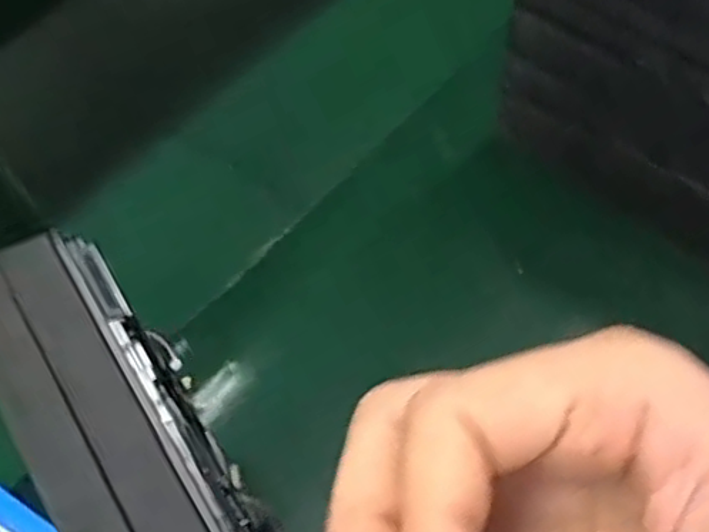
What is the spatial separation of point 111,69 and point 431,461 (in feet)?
2.205

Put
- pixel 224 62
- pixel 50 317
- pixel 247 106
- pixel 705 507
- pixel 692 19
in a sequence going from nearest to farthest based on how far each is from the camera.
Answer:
1. pixel 705 507
2. pixel 50 317
3. pixel 692 19
4. pixel 247 106
5. pixel 224 62

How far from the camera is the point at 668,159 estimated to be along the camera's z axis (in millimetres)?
432

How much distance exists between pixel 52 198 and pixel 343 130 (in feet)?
0.957

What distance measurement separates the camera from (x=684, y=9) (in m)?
0.364

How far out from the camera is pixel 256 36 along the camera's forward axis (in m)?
0.883

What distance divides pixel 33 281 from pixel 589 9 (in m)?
0.319

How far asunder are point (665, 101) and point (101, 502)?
34.7cm

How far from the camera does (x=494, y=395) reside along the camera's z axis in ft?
0.530

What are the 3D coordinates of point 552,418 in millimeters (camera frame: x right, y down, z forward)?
(40, 31, 161)

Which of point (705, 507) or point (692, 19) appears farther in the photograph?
point (692, 19)

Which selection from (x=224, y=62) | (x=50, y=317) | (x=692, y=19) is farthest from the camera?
(x=224, y=62)

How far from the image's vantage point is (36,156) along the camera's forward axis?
716 mm

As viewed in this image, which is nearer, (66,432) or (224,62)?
(66,432)

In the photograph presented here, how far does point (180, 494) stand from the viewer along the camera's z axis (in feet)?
0.538

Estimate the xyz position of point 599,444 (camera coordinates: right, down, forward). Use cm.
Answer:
(5.0, 3.6, 16.3)

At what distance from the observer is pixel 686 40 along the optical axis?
0.375 m

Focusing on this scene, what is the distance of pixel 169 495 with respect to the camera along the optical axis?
0.164 meters

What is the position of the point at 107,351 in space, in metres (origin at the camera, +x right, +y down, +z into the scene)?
(-0.047, 0.017, 0.174)

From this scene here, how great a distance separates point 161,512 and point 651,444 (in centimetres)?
9.5

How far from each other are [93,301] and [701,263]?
39.9cm

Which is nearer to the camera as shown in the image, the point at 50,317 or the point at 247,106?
the point at 50,317

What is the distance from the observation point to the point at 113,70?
76.1cm
